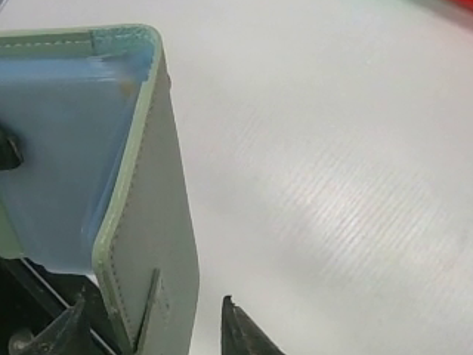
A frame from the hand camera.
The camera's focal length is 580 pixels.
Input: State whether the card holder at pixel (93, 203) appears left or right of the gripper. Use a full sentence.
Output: The side of the gripper that the card holder at pixel (93, 203) is on is the left.
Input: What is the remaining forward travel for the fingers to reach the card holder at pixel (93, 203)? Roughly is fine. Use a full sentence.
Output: Ignoring sideways offset, the card holder at pixel (93, 203) is ahead of the fingertips along the gripper's axis by 0.06 meters.
